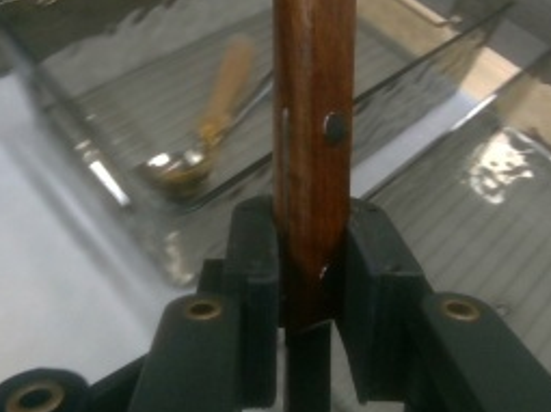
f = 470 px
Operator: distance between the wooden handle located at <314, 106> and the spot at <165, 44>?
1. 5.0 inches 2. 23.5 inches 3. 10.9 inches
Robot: 3. 10.9 inches
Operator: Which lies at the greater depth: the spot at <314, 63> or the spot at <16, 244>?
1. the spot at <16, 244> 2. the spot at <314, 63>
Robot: 1. the spot at <16, 244>
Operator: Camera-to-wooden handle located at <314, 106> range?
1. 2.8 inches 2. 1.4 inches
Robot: 1. 2.8 inches
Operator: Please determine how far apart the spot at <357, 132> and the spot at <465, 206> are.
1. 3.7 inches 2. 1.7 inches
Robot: 1. 3.7 inches
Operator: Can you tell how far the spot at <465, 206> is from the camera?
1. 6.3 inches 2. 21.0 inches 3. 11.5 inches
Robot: 3. 11.5 inches
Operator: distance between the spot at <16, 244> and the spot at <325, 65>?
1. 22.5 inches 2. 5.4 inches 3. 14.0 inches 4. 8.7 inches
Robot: 4. 8.7 inches
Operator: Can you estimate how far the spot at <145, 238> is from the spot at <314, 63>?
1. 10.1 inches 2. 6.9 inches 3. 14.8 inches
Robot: 2. 6.9 inches
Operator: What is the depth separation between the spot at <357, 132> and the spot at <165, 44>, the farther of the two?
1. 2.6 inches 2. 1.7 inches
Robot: 1. 2.6 inches
